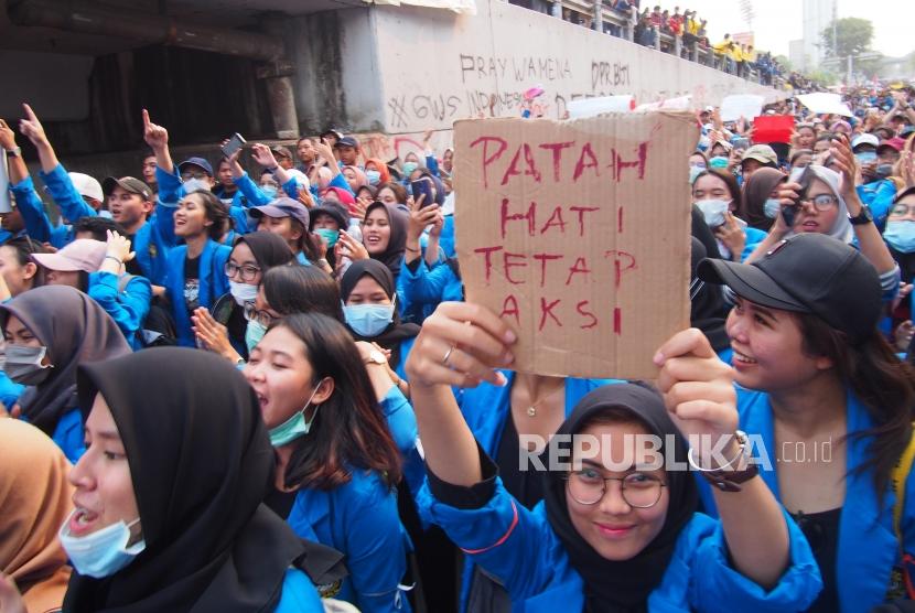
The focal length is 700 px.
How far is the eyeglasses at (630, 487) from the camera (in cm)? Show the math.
Opposite edges: (565, 480), (665, 487)
Real size ≈ 23.1 cm
Size in the image = √((665 - 565)² + (487 - 480)²) = 100 px
Distance from the camera = focal length · real size / size in the image = 700 · 23.1 / 100 = 161.7 cm
